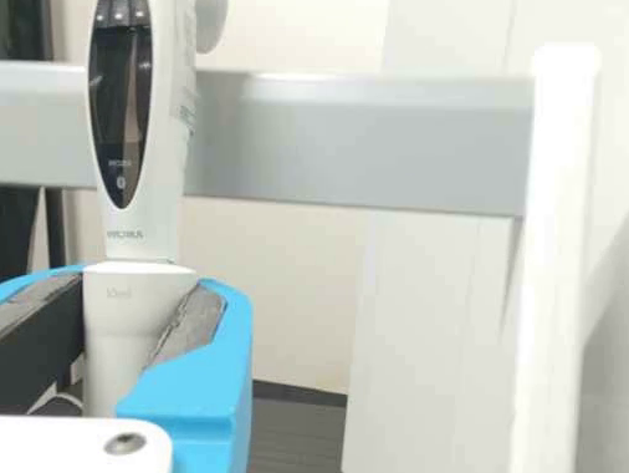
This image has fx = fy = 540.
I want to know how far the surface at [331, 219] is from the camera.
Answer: 102 centimetres
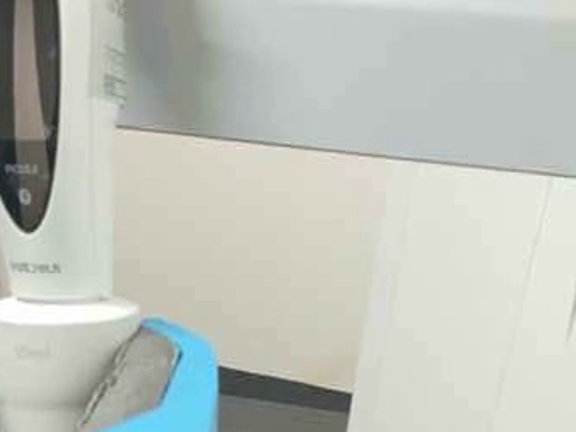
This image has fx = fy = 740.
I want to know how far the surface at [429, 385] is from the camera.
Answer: 40 centimetres
